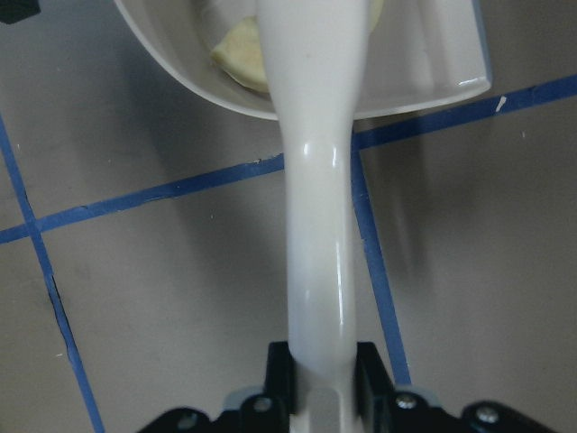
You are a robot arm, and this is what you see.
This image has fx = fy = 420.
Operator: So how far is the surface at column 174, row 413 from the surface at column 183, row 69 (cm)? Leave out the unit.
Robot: 16.0
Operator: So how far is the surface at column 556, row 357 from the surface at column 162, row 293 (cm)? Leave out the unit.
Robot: 24.7
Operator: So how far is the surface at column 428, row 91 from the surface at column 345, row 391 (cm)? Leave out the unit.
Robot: 16.1
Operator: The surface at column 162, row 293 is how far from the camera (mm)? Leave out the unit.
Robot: 291
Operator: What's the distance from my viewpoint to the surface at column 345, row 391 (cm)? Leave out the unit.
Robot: 13.5
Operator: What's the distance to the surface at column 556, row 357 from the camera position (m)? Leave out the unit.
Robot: 0.236
